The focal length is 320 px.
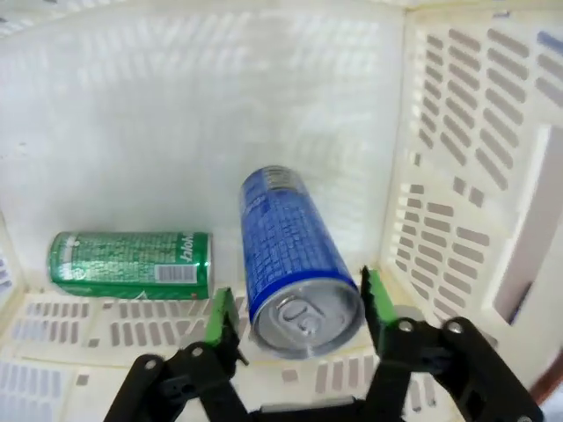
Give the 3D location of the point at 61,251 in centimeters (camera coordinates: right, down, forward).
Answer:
(-16.7, 2.7, 20.0)

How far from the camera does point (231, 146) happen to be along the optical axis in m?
0.23

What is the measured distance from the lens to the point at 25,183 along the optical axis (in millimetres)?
206

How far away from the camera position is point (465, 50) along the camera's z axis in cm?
15.0

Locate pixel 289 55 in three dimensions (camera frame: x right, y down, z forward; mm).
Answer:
(5, -111, 202)

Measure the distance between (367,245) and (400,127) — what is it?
0.363ft

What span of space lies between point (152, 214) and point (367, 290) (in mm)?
180

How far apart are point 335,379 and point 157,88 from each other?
231 mm

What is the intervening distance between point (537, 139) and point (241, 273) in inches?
9.58

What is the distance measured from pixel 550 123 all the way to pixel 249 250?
0.16m

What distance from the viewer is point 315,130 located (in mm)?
230

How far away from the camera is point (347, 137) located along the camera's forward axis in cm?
23.5

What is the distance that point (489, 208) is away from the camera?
5.95 inches

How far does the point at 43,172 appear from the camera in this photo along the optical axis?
0.21 m

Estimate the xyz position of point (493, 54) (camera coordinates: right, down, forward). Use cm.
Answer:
(11.3, -8.7, 12.8)

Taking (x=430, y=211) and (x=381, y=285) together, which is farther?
(x=430, y=211)

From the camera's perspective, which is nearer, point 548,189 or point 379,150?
point 548,189

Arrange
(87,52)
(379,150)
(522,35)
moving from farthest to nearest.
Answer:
(379,150), (87,52), (522,35)

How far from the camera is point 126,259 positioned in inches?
8.22

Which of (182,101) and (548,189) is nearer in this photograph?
(548,189)

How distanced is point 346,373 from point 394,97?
0.20 m

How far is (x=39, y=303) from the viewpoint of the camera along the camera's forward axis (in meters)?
0.23

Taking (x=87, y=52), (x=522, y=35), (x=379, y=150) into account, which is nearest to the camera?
(x=522, y=35)
